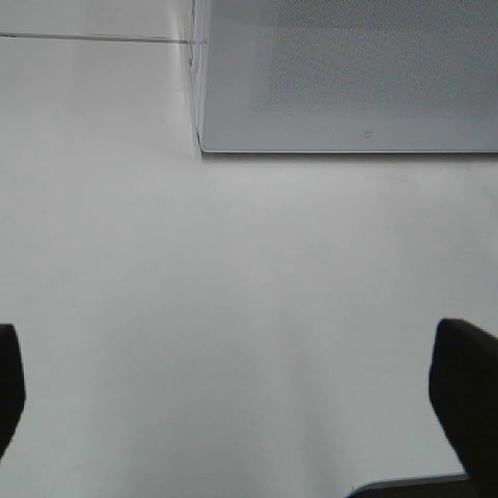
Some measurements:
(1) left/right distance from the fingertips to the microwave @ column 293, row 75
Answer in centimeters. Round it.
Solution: right 6 cm
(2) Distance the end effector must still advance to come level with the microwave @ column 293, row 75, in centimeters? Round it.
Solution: approx. 38 cm
